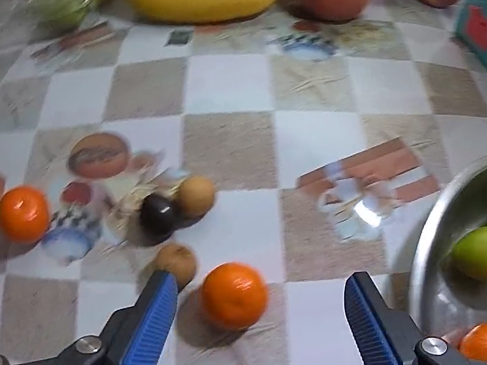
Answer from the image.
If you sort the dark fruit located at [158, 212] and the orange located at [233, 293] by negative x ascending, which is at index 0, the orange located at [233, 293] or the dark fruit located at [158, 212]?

the orange

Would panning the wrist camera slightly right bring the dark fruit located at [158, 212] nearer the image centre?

no

